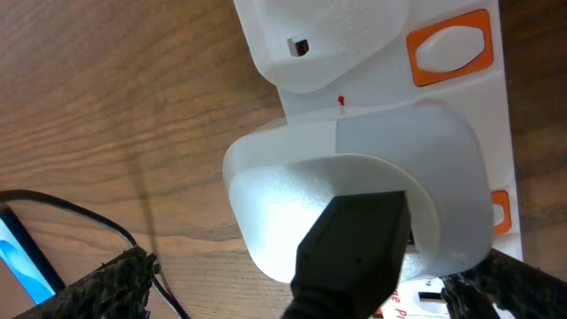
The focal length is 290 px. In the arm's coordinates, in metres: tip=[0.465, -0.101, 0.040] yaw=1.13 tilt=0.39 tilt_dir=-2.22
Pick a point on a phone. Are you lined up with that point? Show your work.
Phone: pixel (22, 256)
Where the gripper would land: (280, 263)
Offset right in the image ≈ -0.301 m
Offset up in the image ≈ -0.128 m, ignoring height (the point only appears above the landing spot because of the viewpoint)
Image right, in the arm's axes = (cos(yaw), sin(yaw)) = (cos(1.13), sin(1.13)) = (0.427, 0.904)
Image up, in the arm's axes = (-sin(yaw), cos(yaw)) = (-0.904, 0.427)
Move = offset right × image right + offset up × image up = -0.301 × (0.427, 0.904) + (-0.128) × (-0.904, 0.427) = (-0.013, -0.327) m
Target = tip + move = (0.465, -0.101) + (-0.013, -0.327) = (0.452, -0.428) m
Length of the move = √((-0.013)² + (-0.327)²) = 0.327 m
Lined up (within 0.02 m)? 0.327 ≥ 0.02, so no
